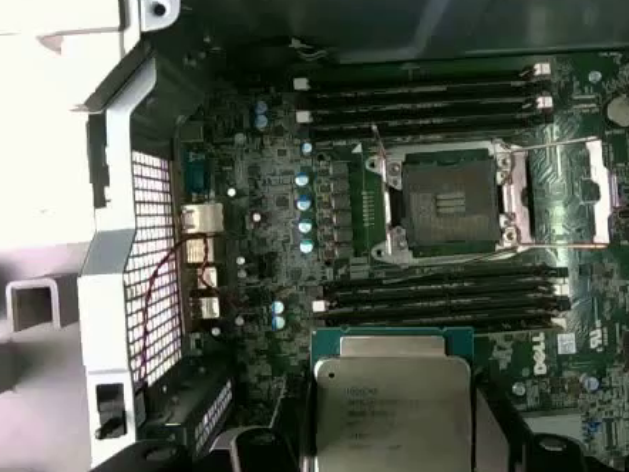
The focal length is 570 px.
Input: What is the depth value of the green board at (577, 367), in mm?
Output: 350 mm.
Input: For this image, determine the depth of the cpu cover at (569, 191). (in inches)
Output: 13.6 in.
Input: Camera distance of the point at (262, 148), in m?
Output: 0.355 m.
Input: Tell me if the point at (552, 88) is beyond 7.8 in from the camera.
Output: Yes.
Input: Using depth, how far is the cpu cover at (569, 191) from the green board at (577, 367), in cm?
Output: 11.2 cm.
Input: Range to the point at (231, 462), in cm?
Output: 10.5 cm.
